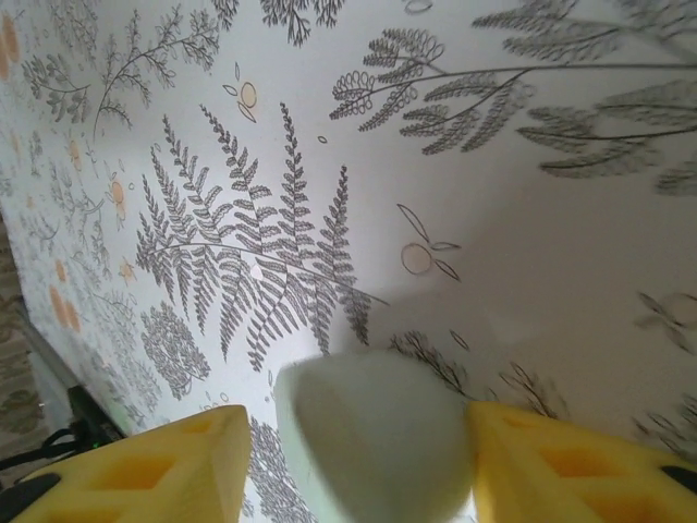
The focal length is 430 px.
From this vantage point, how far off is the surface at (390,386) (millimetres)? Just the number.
95
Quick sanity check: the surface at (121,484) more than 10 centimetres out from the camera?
No.
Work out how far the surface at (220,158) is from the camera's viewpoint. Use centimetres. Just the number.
14.7
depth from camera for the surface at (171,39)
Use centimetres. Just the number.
15.0
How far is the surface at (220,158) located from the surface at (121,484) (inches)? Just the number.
4.2
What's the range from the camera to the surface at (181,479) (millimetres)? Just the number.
62
